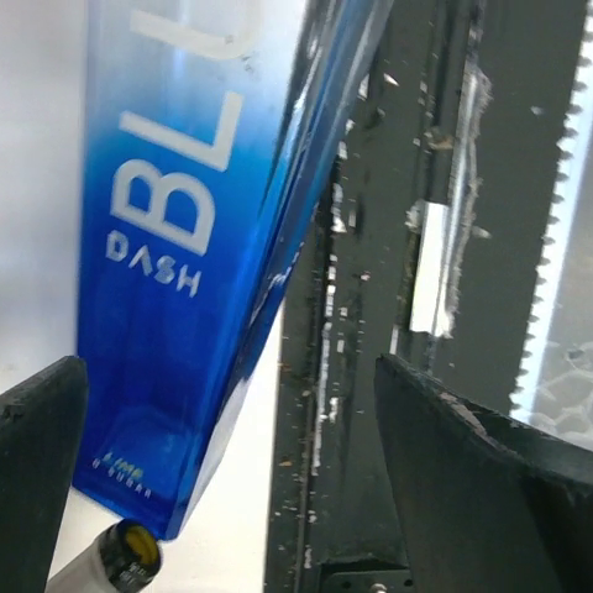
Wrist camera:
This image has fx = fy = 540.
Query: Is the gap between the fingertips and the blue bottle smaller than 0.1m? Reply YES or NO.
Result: YES
